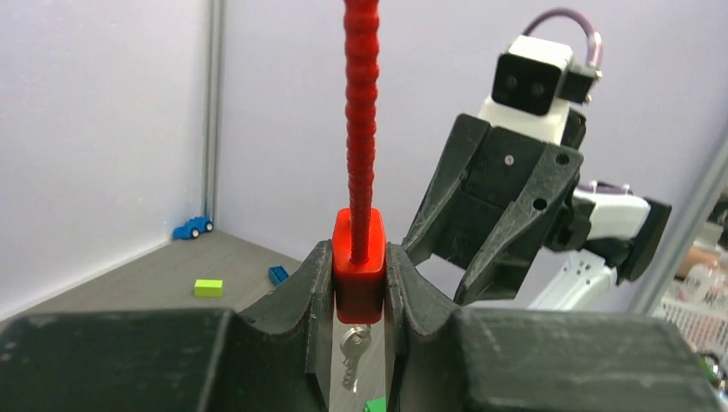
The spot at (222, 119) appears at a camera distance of 92 cm.
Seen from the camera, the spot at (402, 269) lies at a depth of 11 cm.
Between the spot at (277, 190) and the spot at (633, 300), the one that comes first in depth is the spot at (633, 300).
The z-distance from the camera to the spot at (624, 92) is 62 cm.
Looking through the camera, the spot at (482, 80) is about 70 cm away.
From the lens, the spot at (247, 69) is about 86 cm away.
